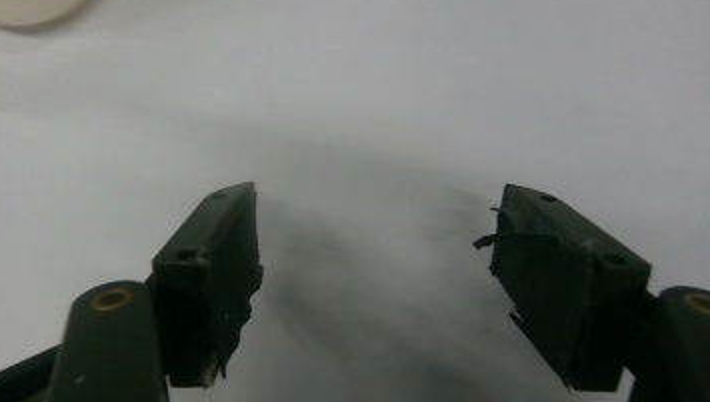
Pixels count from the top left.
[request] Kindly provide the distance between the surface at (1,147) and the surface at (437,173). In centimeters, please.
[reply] 14.6cm
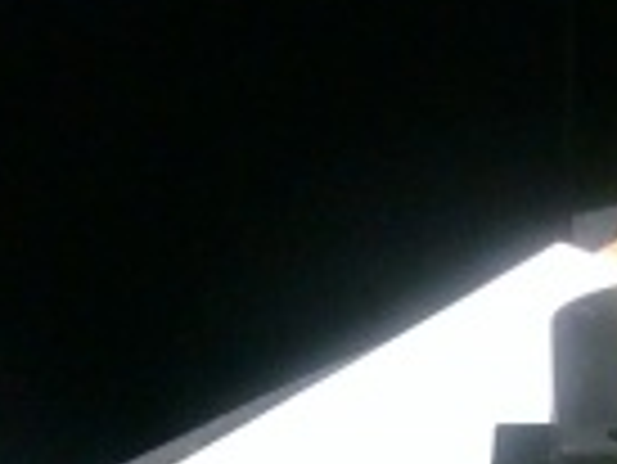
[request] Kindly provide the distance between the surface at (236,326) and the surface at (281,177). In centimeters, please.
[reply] 19.1cm
